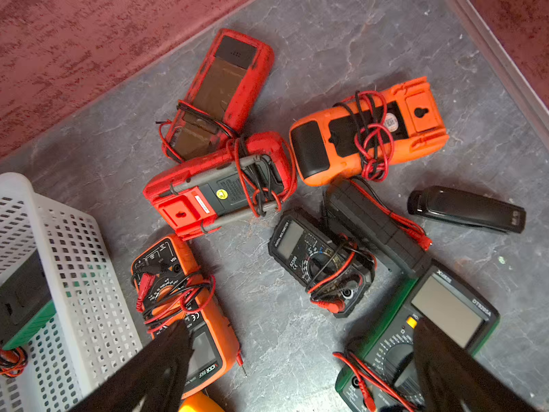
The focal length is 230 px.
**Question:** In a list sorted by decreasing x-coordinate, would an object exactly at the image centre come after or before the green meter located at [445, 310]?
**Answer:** After

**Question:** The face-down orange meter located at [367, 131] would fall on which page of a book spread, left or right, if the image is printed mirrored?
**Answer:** Left

